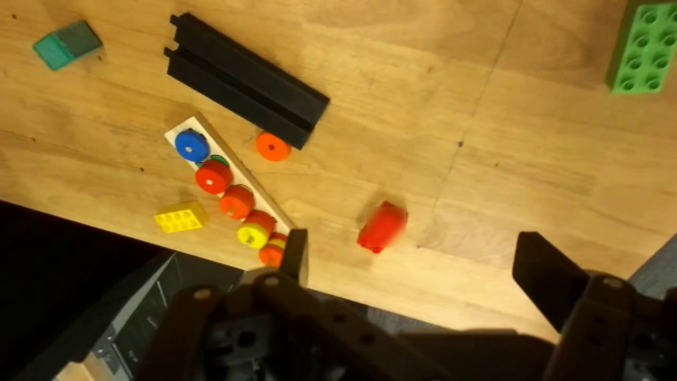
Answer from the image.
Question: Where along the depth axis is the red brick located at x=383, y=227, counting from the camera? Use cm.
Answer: Approximately 42.9 centimetres

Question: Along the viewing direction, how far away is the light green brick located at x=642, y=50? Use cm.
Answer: Approximately 27.3 centimetres

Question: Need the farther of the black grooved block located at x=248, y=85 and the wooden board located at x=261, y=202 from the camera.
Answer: The wooden board

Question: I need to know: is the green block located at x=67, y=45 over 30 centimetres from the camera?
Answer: Yep

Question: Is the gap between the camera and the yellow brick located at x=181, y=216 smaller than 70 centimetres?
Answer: Yep

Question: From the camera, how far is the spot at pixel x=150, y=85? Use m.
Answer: Approximately 0.412 metres

